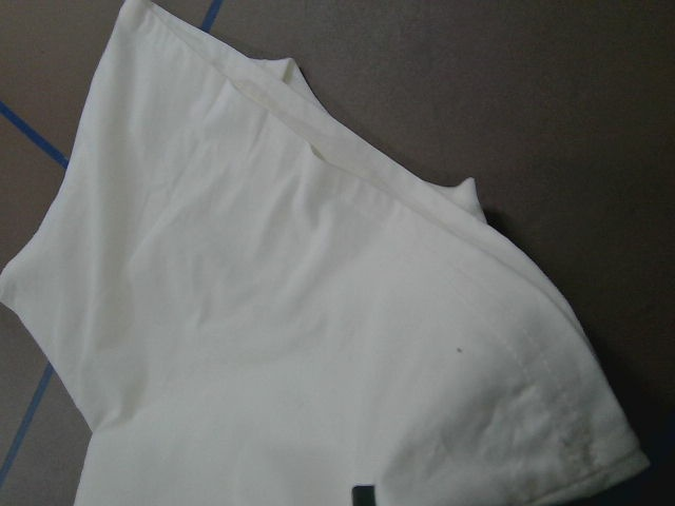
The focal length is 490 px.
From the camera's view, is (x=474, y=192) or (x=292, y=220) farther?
(x=292, y=220)

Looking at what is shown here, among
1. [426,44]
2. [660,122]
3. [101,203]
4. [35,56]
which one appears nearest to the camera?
[660,122]

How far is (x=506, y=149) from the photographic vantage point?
277mm

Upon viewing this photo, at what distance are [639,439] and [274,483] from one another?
7.86 inches

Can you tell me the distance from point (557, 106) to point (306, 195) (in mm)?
156

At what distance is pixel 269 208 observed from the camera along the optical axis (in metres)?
0.334

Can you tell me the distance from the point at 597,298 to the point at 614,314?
0.011 metres

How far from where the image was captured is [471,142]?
0.940 ft

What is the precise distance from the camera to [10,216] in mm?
488

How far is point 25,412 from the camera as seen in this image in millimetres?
463

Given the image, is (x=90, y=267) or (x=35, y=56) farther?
(x=35, y=56)

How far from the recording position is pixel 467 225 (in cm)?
27.0

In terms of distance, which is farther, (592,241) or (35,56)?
(35,56)

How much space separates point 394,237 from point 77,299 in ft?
0.957

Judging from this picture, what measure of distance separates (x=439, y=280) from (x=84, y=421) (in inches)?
13.80

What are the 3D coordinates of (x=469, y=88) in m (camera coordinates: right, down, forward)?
(0.077, -0.097, 0.288)

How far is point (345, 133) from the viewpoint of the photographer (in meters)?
0.319

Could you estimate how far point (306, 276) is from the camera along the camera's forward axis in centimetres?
31.7

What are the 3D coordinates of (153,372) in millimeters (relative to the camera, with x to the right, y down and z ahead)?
(-144, 94, 379)

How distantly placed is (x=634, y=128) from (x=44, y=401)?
20.14 inches

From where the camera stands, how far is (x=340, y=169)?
0.311 m

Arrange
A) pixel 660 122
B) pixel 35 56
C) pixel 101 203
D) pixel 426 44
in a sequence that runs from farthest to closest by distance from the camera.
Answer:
1. pixel 35 56
2. pixel 101 203
3. pixel 426 44
4. pixel 660 122

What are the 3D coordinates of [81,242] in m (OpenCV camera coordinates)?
(-0.221, -0.007, 0.419)
